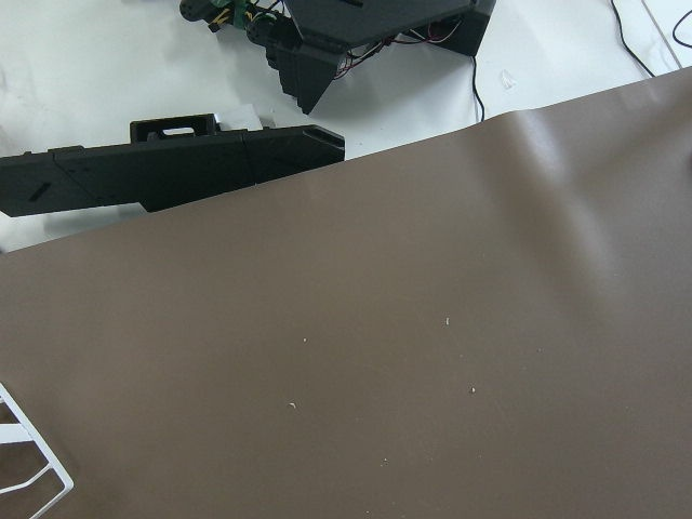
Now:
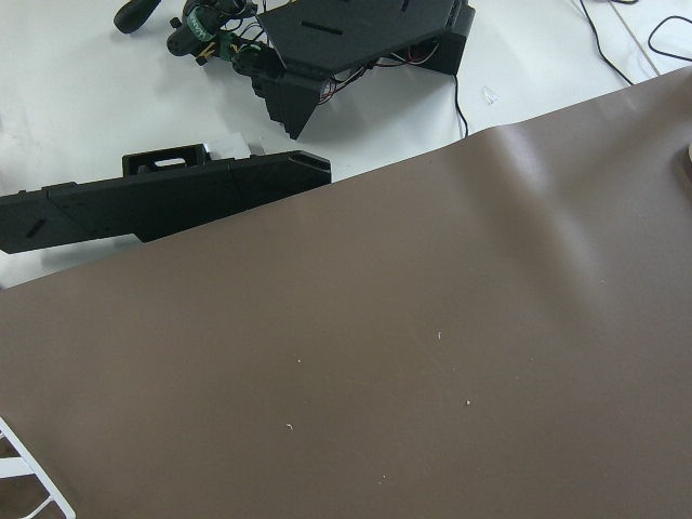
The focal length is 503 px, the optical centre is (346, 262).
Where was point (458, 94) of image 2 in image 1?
[476, 77]
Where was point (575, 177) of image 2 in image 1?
[593, 168]
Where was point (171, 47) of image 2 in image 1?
[184, 11]
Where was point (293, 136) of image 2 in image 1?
[305, 111]
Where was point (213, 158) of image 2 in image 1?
[223, 129]
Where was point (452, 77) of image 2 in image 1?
[471, 58]
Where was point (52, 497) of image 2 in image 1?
[50, 465]
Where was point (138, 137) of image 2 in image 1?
[147, 104]
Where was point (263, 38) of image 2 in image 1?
[279, 7]
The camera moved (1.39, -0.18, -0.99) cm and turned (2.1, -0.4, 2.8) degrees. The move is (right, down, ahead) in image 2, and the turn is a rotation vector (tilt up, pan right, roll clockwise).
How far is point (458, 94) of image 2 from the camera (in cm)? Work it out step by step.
Match in image 1: (476, 77)
Lens distortion: small
With the camera's turn undone = (476, 77) rotated by (-2.1, 0.4, -2.8) degrees = (469, 91)
Disparity in x = 469 - 458 = 11 px
Pixels from centre = 469 - 346 = 123 px
Depth = (focal length * move right - pixels from centre * move ahead) / disparity = (503 * 1.39 - 123 * (-0.99)) / 11 = (699.17 - (-121.77)) / 11 = 820.94 / 11 = 74.6 cm
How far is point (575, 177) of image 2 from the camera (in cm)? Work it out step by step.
Match in image 1: (593, 168)
Lens distortion: small
With the camera's turn undone = (593, 168) rotated by (-2.1, 0.4, -2.8) degrees = (591, 175)
Disparity in x = 591 - 575 = 16 px
Pixels from centre = 591 - 346 = 245 px
Depth = (focal length * move right - pixels from centre * move ahead) / disparity = (503 * 1.39 - 245 * (-0.99)) / 16 = (699.17 - (-242.55)) / 16 = 941.72 / 16 = 58.9 cm
